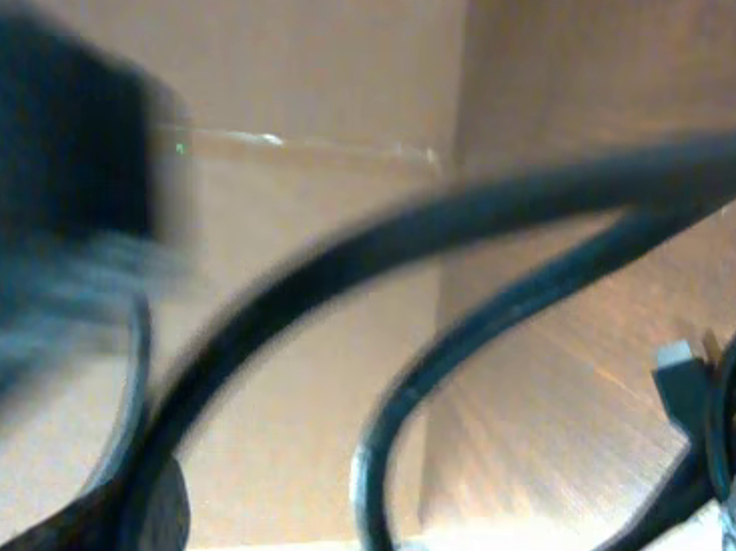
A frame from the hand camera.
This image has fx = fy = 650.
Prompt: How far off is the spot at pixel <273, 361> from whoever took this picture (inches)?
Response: 26.3 in

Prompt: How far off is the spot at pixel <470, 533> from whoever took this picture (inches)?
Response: 20.7 in

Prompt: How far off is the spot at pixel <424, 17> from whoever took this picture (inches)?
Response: 24.7 in

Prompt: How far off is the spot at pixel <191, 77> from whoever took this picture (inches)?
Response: 24.0 in

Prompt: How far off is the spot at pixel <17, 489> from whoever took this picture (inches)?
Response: 25.4 in

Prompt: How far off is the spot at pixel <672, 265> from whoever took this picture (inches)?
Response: 10.5 in

